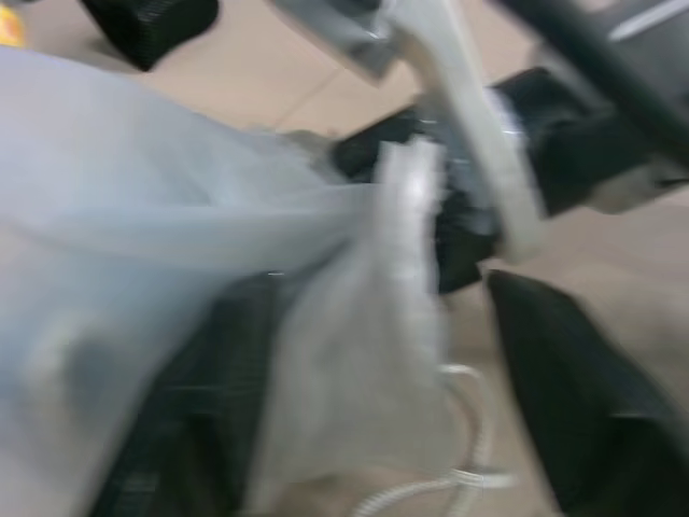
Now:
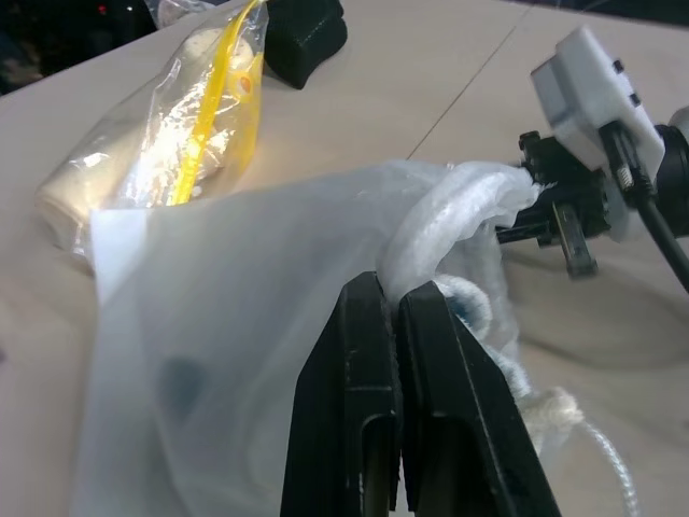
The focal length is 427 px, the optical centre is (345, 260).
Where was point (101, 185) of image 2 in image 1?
out of view
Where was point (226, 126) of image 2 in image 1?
out of view
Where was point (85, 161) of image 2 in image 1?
out of view
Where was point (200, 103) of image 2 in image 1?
out of view
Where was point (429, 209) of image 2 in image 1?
moved
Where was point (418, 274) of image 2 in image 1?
moved
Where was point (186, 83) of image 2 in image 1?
out of view
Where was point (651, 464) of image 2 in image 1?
out of view
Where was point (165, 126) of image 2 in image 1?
out of view
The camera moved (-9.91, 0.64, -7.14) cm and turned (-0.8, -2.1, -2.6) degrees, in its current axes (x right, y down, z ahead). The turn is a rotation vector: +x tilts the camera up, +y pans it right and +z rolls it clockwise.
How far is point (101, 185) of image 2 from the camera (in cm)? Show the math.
Match in image 1: out of view, so can't triangulate
Depth by eye ~ 23.6 cm
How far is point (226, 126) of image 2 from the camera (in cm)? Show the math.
Match in image 1: out of view, so can't triangulate
Depth by eye ~ 28.4 cm
